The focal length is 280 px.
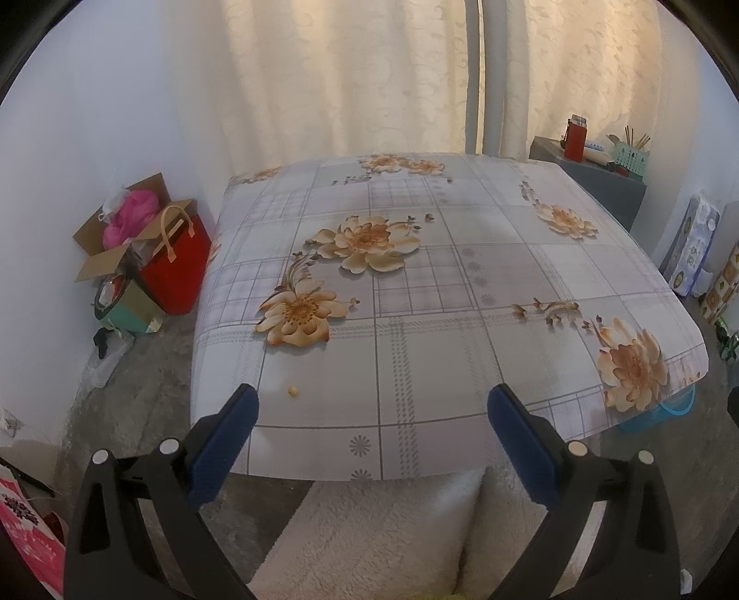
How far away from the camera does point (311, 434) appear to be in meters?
0.183

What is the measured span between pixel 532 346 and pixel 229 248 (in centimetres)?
37.5

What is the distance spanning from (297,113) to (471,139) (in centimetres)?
70.9

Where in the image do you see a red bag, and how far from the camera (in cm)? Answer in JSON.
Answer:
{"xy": [180, 267], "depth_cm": 91.8}

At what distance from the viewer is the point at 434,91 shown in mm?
832

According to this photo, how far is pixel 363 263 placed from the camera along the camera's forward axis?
299 millimetres

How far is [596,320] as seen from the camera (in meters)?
0.224

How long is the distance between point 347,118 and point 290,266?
935mm

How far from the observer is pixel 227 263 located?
325mm

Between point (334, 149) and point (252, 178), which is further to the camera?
point (334, 149)

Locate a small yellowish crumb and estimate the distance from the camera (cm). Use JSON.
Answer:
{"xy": [293, 390], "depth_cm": 20.3}

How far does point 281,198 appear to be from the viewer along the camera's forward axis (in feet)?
1.423

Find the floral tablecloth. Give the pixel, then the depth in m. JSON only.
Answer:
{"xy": [415, 323], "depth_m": 0.242}

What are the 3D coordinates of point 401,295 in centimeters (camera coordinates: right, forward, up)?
(2.9, 26.5, 1.4)

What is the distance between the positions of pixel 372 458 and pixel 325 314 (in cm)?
13.4

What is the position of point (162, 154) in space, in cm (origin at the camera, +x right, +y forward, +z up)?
(-84.7, 80.0, 63.4)

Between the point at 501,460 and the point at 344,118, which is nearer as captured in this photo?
the point at 501,460

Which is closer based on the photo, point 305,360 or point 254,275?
point 305,360

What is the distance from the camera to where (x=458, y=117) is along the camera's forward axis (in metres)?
0.907

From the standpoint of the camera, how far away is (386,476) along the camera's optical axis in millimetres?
162
